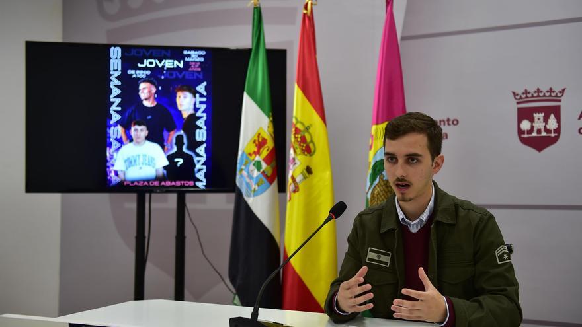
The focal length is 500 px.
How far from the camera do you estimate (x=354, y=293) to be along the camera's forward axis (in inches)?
59.7

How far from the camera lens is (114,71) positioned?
3.04 m

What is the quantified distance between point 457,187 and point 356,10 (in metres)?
1.37

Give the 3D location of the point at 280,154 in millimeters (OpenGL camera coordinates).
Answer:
(-68, 58, -3078)

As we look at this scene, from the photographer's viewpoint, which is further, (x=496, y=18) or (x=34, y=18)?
(x=34, y=18)

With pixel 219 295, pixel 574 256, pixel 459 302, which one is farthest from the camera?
pixel 219 295

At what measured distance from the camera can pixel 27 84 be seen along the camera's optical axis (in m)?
2.99

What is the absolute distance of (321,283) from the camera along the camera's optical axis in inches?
114

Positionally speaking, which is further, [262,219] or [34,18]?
[34,18]

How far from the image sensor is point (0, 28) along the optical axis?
358 cm

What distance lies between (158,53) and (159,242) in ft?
4.87

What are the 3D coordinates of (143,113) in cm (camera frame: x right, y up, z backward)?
(-89, 30, -301)

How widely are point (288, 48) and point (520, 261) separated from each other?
208 cm

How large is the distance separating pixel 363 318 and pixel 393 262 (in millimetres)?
263

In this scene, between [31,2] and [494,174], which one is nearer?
[494,174]

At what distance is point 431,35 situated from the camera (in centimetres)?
319

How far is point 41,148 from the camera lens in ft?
9.84

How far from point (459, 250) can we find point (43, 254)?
10.8 feet

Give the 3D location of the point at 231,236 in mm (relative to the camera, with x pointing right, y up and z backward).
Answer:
(-359, -445, -3004)

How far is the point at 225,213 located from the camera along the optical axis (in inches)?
146

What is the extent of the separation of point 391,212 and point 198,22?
2.56 m

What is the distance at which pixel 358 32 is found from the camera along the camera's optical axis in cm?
339

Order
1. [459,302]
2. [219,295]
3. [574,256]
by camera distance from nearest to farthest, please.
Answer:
[459,302], [574,256], [219,295]
